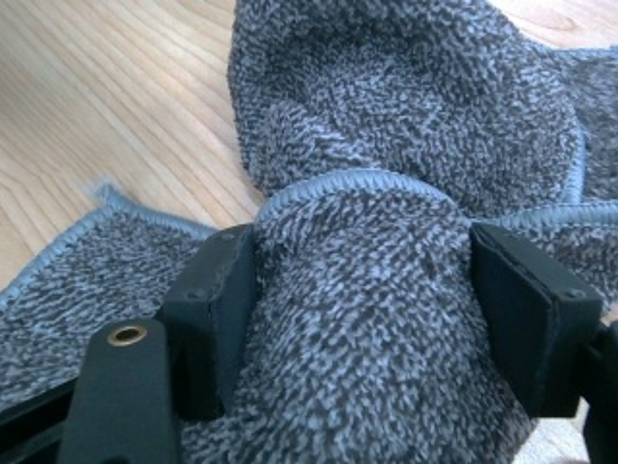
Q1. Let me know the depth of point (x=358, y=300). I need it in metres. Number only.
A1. 0.075

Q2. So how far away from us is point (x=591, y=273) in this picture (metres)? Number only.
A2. 0.095

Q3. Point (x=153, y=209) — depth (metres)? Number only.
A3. 0.126

